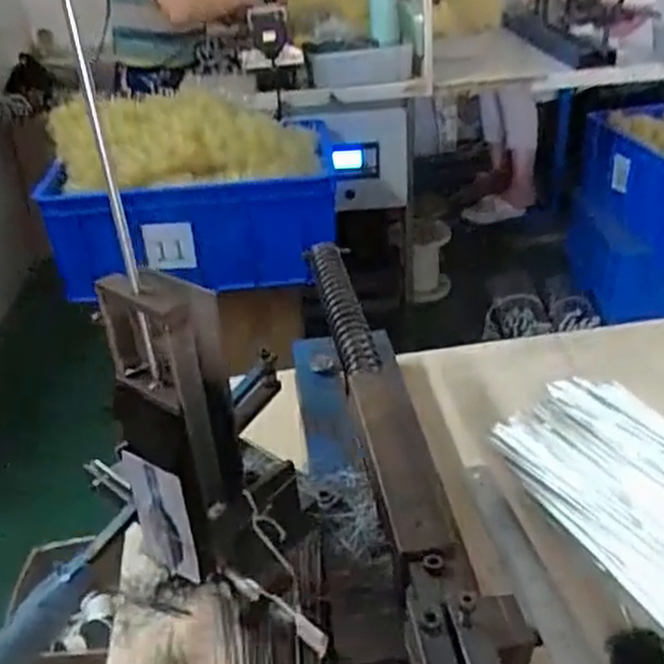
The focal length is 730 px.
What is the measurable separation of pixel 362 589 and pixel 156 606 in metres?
0.17

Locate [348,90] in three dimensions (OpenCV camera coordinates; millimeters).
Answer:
(47, -661, 2019)

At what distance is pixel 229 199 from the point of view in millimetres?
1607

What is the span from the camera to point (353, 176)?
2.11m

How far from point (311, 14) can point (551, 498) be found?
7.270 feet

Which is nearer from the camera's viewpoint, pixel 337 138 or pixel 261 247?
pixel 261 247

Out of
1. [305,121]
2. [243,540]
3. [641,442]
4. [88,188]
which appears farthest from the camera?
[305,121]

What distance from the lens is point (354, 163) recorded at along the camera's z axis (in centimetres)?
213.4

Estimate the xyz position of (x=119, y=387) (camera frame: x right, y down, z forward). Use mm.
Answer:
(-126, 33, 437)

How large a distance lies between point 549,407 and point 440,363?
8.79 inches

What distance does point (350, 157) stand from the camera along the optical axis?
6.898ft

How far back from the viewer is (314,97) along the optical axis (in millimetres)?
2039

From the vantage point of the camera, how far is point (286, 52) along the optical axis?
1889 millimetres

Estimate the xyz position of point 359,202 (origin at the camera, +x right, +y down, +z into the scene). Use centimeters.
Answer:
(8.3, -38.5, 218.2)

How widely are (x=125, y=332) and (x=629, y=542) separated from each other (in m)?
0.36

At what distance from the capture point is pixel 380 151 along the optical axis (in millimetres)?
2085

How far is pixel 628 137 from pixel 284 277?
4.683 ft

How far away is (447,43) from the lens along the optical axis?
236.6 centimetres

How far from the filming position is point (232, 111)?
1756mm

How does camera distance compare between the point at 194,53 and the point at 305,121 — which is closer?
the point at 305,121

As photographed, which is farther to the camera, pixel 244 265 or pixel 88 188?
pixel 244 265

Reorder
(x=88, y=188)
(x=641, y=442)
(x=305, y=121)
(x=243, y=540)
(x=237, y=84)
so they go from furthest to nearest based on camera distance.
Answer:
(x=237, y=84), (x=305, y=121), (x=88, y=188), (x=641, y=442), (x=243, y=540)

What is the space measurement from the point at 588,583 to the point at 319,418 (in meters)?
0.27
